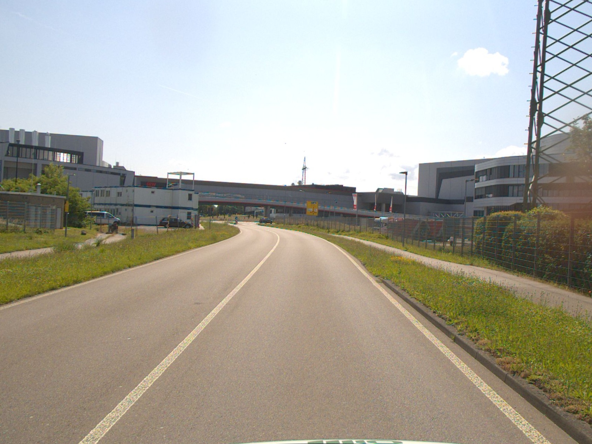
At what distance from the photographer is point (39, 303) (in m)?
10.7

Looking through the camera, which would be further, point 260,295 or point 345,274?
point 345,274

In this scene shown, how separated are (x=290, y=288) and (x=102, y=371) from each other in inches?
299

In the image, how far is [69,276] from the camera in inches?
536

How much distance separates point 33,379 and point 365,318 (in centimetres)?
506

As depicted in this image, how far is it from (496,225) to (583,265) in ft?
24.3

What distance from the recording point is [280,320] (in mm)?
9316

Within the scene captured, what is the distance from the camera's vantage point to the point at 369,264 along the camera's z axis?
1962cm

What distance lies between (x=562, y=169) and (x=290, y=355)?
2446 cm

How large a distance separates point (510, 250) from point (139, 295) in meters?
14.0

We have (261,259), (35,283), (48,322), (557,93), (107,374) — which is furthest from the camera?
(557,93)

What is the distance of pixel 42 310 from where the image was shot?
9.86m

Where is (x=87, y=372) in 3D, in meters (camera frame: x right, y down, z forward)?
(-2.09, 1.44, 6.10)

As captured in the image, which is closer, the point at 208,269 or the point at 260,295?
the point at 260,295

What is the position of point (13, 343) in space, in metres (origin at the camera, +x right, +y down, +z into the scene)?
(-3.35, 1.38, 7.29)

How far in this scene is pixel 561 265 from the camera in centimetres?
1705

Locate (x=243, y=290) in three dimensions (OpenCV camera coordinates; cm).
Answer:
(-113, 141, 1296)

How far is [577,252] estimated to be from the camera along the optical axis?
16189mm

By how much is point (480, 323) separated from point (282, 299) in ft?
15.4

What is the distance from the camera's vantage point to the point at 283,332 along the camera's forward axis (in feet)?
27.3

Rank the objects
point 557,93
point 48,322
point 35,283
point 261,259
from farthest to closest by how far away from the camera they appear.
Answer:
point 557,93, point 261,259, point 35,283, point 48,322

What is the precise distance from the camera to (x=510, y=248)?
2092cm

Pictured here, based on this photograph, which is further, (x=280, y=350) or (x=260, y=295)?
(x=260, y=295)
